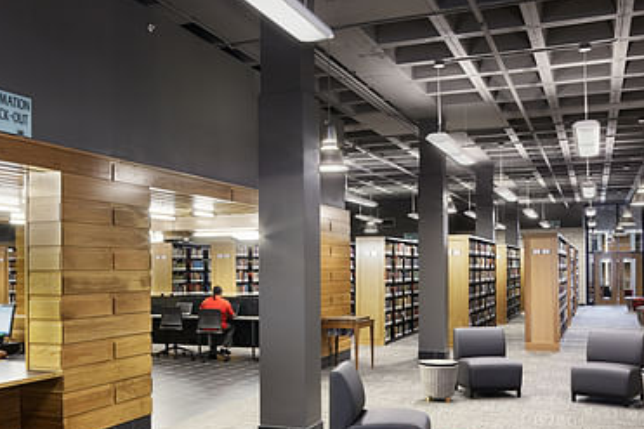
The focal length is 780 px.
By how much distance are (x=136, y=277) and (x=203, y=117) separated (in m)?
2.11

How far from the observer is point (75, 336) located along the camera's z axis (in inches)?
253

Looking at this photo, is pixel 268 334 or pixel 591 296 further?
pixel 591 296

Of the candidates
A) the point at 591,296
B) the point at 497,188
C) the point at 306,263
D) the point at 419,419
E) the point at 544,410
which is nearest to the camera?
the point at 419,419

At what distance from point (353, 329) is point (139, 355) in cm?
478

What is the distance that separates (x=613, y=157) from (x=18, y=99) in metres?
15.9

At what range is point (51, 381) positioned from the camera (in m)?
6.30

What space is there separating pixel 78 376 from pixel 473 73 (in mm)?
6507

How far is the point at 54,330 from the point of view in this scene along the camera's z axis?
20.7ft

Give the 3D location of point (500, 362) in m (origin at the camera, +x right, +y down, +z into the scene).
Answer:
(2.16, 1.79, 9.87)

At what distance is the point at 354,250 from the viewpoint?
16.8m

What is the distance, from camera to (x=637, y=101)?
12.7 metres

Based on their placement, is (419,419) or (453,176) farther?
(453,176)

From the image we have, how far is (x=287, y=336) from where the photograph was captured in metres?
7.23

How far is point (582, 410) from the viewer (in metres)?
9.21

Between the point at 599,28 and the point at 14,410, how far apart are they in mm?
7322

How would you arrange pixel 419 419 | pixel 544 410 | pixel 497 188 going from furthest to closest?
pixel 497 188 > pixel 544 410 > pixel 419 419

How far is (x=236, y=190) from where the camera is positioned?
9.21 metres

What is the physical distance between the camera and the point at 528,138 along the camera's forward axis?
52.1 feet

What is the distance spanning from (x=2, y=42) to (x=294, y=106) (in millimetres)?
2778

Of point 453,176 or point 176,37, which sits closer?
point 176,37

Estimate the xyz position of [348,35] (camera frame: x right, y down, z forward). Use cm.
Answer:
(29, -200, 874)

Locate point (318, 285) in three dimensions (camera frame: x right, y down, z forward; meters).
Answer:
(-0.04, 0.68, 7.53)
